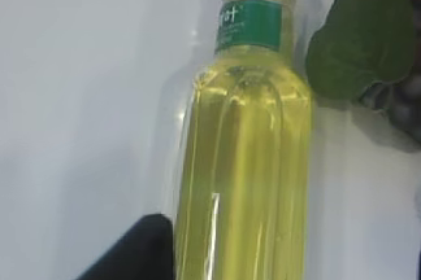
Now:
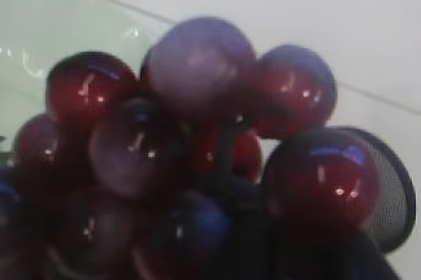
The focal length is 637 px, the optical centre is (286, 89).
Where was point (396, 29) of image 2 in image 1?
out of view
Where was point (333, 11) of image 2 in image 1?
out of view
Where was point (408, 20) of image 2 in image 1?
out of view
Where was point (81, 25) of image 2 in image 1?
out of view
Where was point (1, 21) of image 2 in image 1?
out of view
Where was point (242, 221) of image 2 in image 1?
on the gripper
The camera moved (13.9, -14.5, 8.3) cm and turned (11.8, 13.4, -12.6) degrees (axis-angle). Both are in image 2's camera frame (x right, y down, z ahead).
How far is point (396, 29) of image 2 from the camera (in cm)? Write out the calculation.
In image 1: out of view, so can't triangulate
Depth by eye ≈ 63.7 cm
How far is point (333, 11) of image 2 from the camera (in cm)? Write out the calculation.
In image 1: out of view, so can't triangulate
Depth by eye ≈ 60.7 cm
